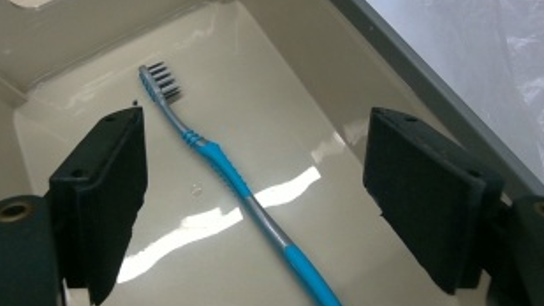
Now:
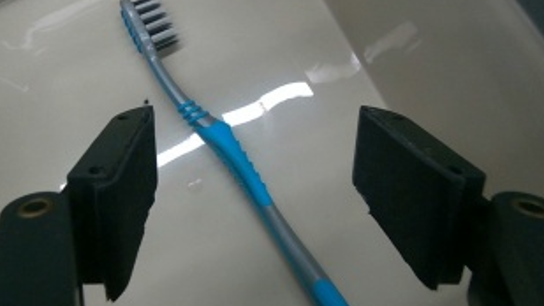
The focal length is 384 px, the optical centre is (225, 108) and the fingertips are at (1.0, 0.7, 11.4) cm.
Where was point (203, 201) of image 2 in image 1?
[202, 201]
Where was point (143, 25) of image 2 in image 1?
[155, 82]
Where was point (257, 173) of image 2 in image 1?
[240, 175]
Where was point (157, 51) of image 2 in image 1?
[166, 99]
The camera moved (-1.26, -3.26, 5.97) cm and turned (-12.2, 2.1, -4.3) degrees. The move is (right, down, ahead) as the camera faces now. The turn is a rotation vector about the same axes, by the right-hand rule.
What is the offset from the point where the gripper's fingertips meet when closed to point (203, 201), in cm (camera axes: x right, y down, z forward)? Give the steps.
Same point in image 1: (202, 201)
Lens distortion: small
With the camera's turn undone = (202, 201) rotated by (12.2, -2.1, 4.3) degrees = (185, 115)
Parallax in y = 115 - 201 = -86 px
Pixels from centre = 115 - 108 = 7 px
Depth = (focal length × move down - pixels from centre × move ahead) / parallax = (384 × (-3.26) - 7 × 5.97) / (-86) = (-1251.84 - 41.79) / (-86) = -1293.63 / (-86) = 15.0 cm
Right of the camera = (x - centre x) × depth / focal length = (203 - 225) × 15.0 / 384 = -0.9 cm
Down from the camera = (y - centre y) × depth / focal length = (201 - 108) × 15.0 / 384 = 3.6 cm
From the fingertips = (right, down, depth) - fingertips = (-0.9, 3.6, 15.0) - (1.0, 0.7, 11.4) = (-1.9, 2.9, 3.6) cm
Between the fingers? no
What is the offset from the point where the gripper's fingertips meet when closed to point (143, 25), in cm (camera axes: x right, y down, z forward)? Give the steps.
Same point in image 1: (155, 82)
Lens distortion: small
With the camera's turn undone = (155, 82) rotated by (12.2, -2.1, 4.3) degrees = (143, -9)
Parallax in y = -9 - 25 = -34 px
Pixels from centre = -9 - 108 = -117 px
Depth = (focal length × move down - pixels from centre × move ahead) / parallax = (384 × (-3.26) - (-117) × 5.97) / (-34) = (-1251.84 - (-698.49)) / (-34) = -553.35 / (-34) = 16.3 cm
Right of the camera = (x - centre x) × depth / focal length = (143 - 225) × 16.3 / 384 = -3.5 cm
Down from the camera = (y - centre y) × depth / focal length = (25 - 108) × 16.3 / 384 = -3.5 cm
From the fingertips = (right, down, depth) - fingertips = (-3.5, -3.5, 16.3) - (1.0, 0.7, 11.4) = (-4.5, -4.2, 4.9) cm
Between the fingers? no
